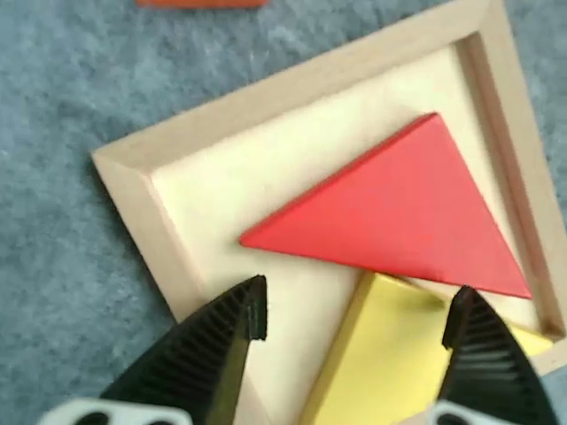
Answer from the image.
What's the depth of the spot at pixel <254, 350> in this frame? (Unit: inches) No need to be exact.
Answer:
5 in
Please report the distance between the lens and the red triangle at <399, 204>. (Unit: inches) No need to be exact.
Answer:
5 in
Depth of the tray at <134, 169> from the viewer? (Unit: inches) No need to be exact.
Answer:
4 in
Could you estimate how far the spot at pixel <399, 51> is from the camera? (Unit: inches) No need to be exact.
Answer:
5 in
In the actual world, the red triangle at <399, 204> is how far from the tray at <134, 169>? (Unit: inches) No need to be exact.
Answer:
3 in
